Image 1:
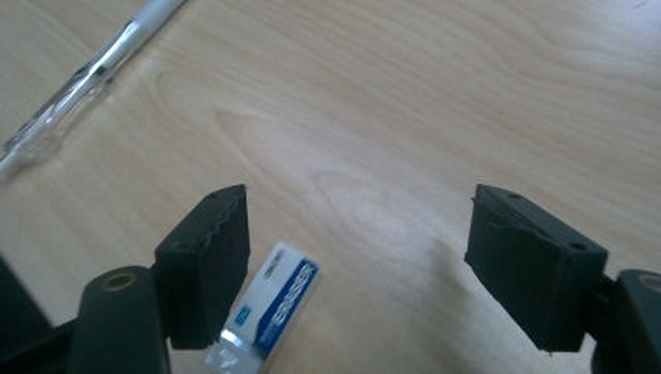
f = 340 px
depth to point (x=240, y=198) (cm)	8.9
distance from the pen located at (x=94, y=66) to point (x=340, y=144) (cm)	12.6
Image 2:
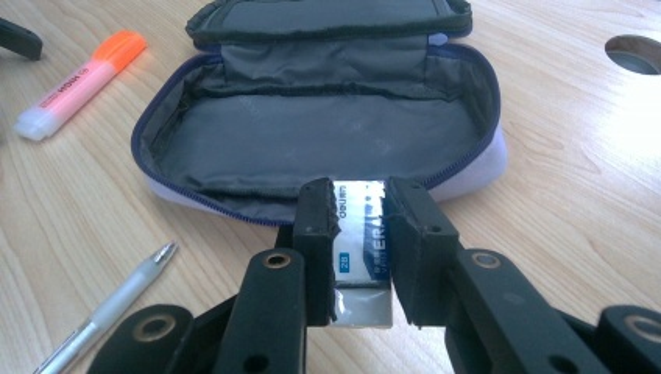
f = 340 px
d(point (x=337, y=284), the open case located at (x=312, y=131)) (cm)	14.9
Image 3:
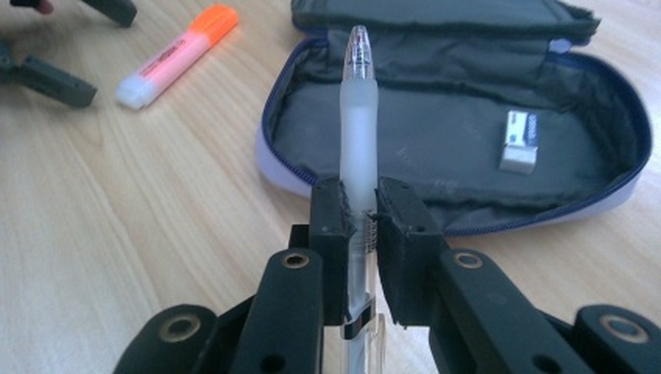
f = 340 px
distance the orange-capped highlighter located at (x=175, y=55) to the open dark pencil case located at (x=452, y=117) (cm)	20.6
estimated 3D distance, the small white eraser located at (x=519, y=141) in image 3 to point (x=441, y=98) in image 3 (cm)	5.9
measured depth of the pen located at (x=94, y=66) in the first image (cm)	16.1
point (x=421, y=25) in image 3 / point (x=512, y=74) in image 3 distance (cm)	7.2
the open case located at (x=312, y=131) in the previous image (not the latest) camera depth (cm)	22.8
